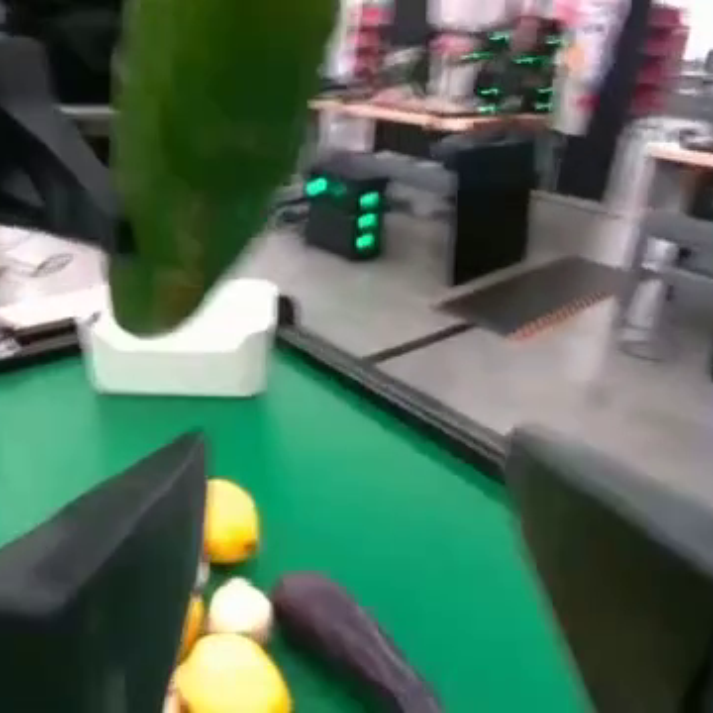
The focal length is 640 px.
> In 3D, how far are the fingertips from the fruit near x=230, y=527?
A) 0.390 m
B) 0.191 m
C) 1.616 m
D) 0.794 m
A
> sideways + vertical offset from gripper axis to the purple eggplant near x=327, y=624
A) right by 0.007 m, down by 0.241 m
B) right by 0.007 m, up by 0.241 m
A
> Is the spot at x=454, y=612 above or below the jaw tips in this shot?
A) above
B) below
B
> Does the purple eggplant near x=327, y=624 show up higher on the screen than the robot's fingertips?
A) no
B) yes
A
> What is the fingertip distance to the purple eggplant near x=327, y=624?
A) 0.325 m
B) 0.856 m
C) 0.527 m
A
